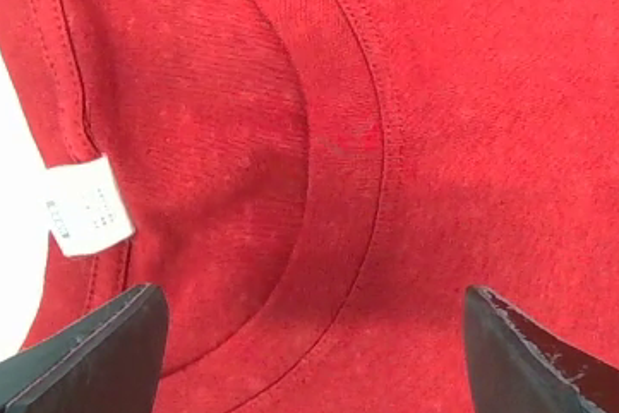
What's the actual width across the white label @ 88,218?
I'd put it at 2.1 centimeters.
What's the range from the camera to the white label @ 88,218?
Roughly 18.2 centimeters.
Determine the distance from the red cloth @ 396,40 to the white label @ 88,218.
About 9.6 centimeters, straight-line.
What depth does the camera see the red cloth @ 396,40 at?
About 17.6 centimeters.
